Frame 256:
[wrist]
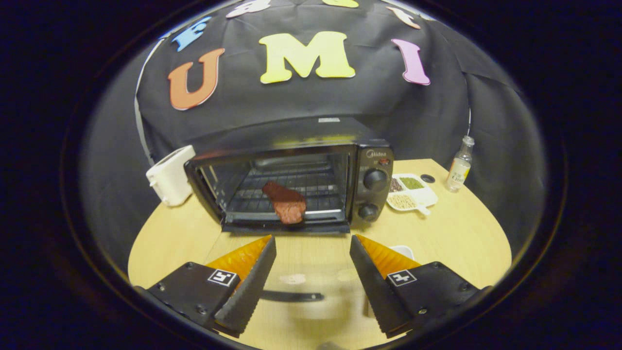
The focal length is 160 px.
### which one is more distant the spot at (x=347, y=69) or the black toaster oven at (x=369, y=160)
The spot at (x=347, y=69).

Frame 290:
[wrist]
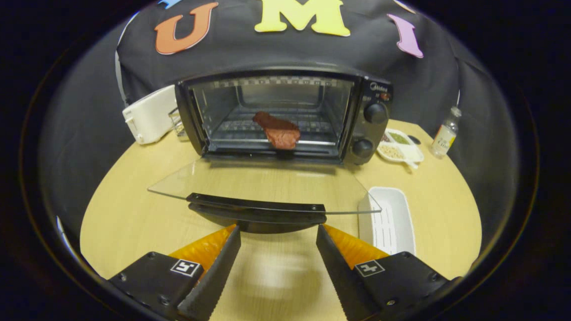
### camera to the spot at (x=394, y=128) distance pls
46.6 cm.

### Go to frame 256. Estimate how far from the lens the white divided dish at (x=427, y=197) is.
33.6 cm.

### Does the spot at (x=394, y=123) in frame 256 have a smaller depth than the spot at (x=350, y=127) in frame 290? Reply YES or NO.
NO.

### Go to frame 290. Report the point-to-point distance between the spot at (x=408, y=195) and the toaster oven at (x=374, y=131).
17.3 cm.

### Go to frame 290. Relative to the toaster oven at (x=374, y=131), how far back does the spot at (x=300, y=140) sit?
9.0 cm.

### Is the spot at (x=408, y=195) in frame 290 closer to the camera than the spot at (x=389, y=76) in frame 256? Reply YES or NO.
YES.

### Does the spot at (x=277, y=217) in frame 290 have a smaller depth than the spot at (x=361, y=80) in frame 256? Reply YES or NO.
YES.

